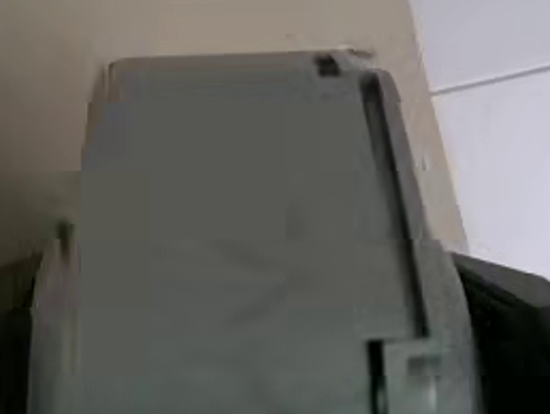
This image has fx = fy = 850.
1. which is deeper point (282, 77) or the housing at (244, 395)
Point (282, 77)
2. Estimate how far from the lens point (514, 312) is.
0.078 m
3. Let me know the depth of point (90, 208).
0.073 m
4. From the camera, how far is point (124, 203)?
0.073 m
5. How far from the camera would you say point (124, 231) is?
0.071 m
